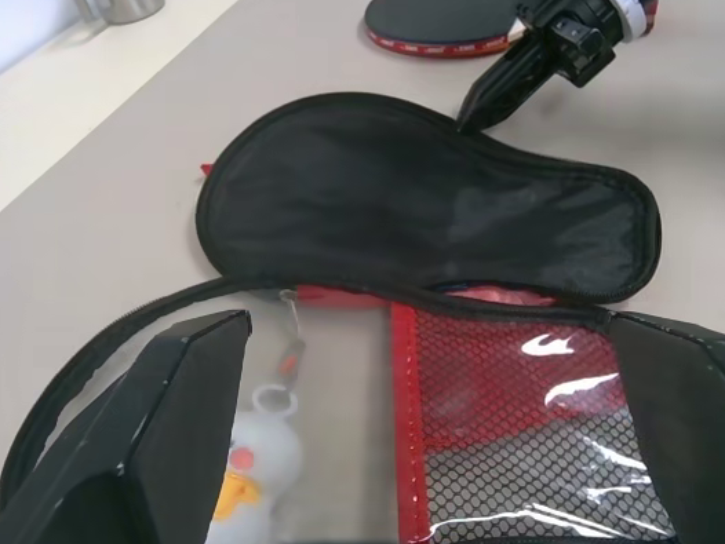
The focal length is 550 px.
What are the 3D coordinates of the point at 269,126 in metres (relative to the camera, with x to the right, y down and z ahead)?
(-0.064, -0.101, 0.379)

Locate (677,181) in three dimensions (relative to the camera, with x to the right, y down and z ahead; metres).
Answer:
(0.177, -0.051, 0.296)

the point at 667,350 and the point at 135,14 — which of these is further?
the point at 135,14

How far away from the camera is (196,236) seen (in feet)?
1.09

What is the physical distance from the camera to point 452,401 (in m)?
0.22

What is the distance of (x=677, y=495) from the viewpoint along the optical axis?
0.08m

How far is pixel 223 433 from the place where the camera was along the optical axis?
3.44 inches

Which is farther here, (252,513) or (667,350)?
(252,513)

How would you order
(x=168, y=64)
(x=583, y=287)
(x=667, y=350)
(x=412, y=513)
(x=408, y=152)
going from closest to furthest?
(x=667, y=350) < (x=412, y=513) < (x=583, y=287) < (x=408, y=152) < (x=168, y=64)

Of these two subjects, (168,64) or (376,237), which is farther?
(168,64)

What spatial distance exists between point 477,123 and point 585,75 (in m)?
0.07

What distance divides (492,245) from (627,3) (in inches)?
5.55

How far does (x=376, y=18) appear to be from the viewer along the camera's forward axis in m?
0.47

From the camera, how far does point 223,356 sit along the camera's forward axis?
9.0 centimetres

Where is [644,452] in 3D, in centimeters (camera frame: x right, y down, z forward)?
(4.6, 3.0, 8.6)

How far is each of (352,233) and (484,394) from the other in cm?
11.7

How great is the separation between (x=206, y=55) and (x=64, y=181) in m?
0.18

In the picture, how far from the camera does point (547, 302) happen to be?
251mm

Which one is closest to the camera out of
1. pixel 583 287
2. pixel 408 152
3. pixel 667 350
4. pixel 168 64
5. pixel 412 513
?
pixel 667 350

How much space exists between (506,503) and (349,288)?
124 mm

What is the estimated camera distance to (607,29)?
0.924 ft

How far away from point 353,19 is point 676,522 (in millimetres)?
496

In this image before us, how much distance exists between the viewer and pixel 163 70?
0.49m
